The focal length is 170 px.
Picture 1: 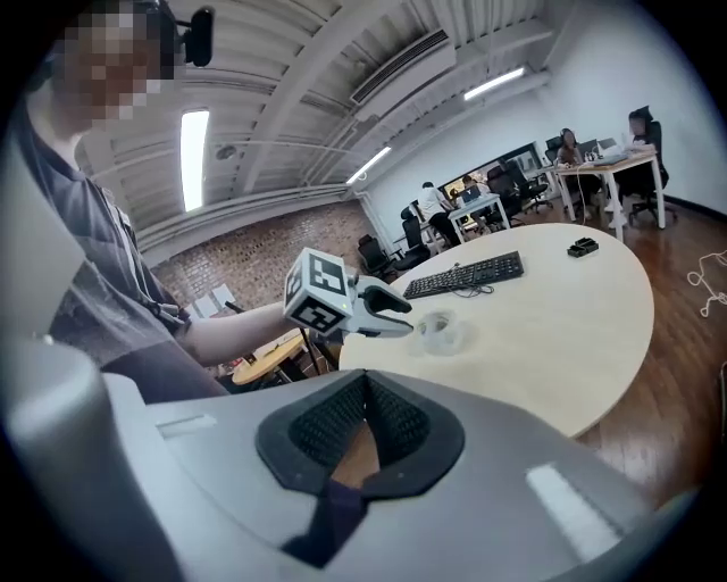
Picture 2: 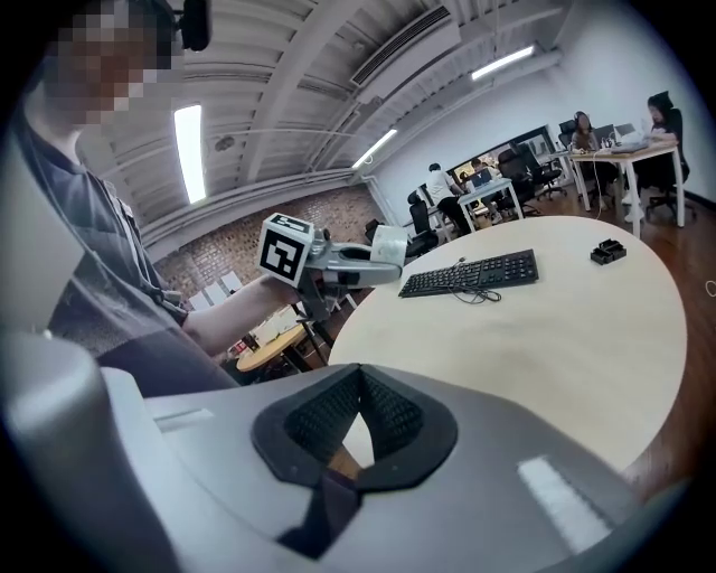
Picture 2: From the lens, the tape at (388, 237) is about 0.24 m away.
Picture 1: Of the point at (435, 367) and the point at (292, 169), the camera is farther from the point at (292, 169).
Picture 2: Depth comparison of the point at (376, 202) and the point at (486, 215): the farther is the point at (376, 202).
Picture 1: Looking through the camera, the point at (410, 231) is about 2.46 m away.
